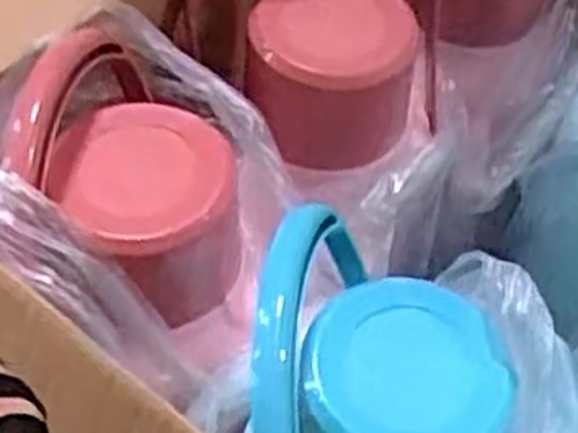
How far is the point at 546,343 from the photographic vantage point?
468 millimetres

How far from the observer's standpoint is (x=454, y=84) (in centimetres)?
69.4

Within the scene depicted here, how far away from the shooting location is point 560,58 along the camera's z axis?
0.704 meters

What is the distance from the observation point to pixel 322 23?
60.7cm

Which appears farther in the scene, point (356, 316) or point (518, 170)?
point (518, 170)

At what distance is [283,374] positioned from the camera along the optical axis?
1.626 ft

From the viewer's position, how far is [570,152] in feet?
2.238

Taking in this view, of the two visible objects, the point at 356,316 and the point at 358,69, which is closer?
the point at 356,316

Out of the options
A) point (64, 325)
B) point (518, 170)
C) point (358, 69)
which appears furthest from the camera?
point (518, 170)

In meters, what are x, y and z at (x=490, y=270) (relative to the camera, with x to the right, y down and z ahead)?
(0.095, 0.025, 0.489)

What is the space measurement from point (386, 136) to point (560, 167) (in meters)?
0.153

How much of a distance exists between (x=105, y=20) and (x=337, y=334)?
8.19 inches

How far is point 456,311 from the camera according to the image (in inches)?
19.21

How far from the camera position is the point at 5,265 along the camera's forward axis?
1.556ft

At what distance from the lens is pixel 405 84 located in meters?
0.572

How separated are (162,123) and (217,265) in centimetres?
8.0

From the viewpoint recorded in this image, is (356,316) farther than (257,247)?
No

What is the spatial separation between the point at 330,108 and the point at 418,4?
12.4 cm

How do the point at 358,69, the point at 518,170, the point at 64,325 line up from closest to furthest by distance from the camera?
1. the point at 64,325
2. the point at 358,69
3. the point at 518,170

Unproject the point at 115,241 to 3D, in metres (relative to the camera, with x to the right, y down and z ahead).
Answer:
(-0.082, 0.011, 0.503)

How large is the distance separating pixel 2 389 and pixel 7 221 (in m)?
0.160

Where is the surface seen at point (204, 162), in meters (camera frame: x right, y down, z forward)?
(-0.043, -0.028, 0.540)

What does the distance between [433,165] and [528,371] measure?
216mm
